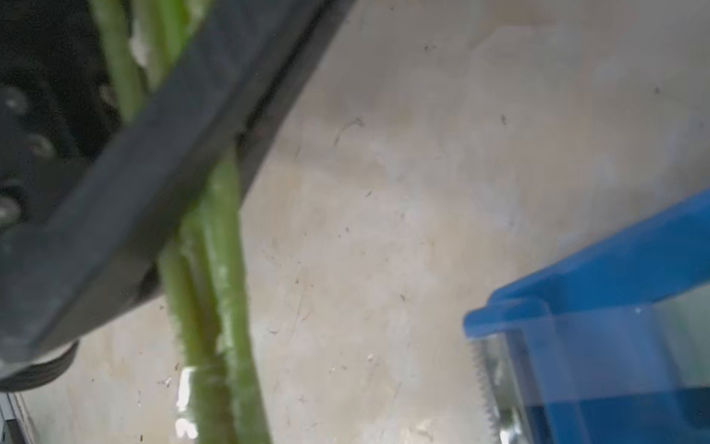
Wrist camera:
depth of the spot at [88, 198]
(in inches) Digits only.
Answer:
2.6
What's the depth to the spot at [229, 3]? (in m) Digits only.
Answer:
0.063
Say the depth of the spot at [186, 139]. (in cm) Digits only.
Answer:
6.5
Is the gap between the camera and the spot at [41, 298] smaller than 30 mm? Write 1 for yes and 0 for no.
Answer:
0
